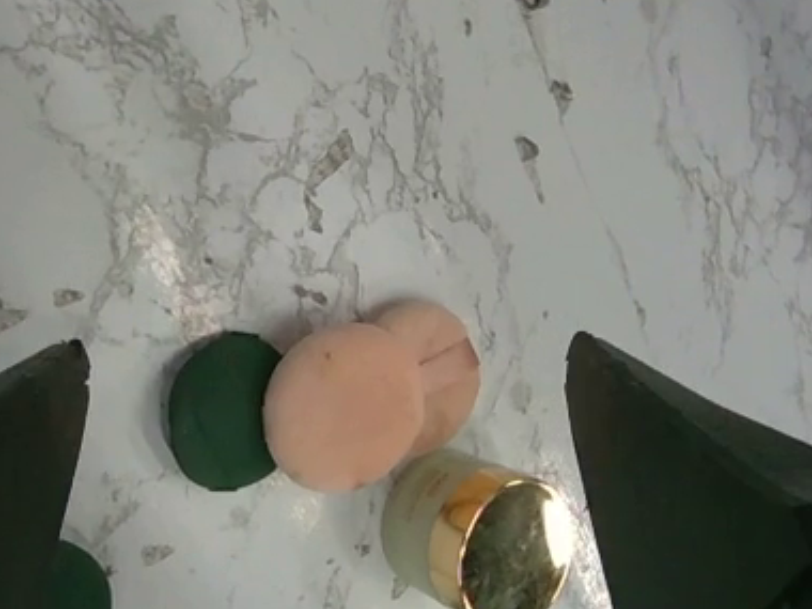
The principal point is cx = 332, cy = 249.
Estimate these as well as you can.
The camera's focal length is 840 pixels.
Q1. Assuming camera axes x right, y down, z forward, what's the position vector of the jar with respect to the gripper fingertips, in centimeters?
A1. (5.5, 8.2, 14.0)

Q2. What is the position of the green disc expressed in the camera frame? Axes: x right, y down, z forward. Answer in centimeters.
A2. (-3.9, 5.4, 27.3)

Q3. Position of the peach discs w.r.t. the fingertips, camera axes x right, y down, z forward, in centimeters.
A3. (0.6, 3.5, 13.6)

